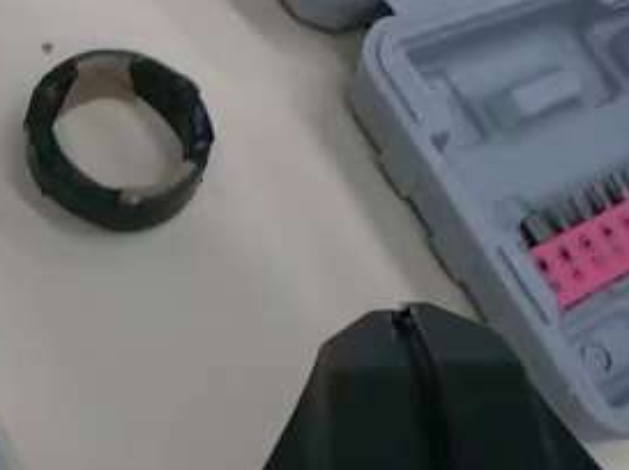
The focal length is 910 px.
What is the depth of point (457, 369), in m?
0.075
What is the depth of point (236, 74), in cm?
23.8
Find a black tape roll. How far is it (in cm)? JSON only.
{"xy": [97, 72], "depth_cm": 21.9}
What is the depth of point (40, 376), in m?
0.191
